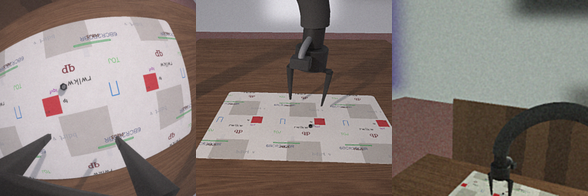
Give me the range from the camera to the spot at column 120, row 47. Measure in cm. Digits only. -> 15.5
Could you estimate how far the nut at column 61, row 85 is from the camera (cm)? Digits only. -> 14.4
What is the distance between the camera and the spot at column 135, row 140 (cm)? Digits only. -> 16.3
The spot at column 21, row 18 — depth (cm)? Digits only. -> 13.4
